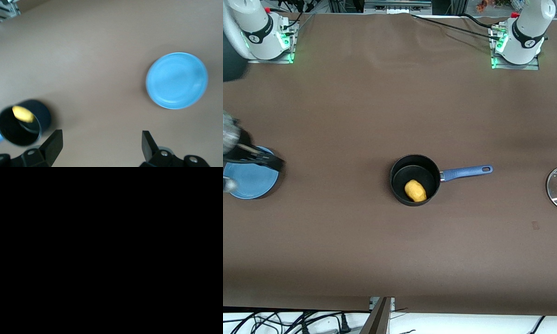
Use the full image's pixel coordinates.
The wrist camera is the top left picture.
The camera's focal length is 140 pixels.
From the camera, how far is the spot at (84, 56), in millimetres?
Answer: 495
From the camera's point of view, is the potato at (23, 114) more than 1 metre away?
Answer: No.
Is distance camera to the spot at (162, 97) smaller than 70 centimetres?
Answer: Yes.
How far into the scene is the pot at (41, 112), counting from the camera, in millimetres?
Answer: 511
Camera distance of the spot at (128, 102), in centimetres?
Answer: 52
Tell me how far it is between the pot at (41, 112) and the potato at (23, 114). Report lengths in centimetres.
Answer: 6
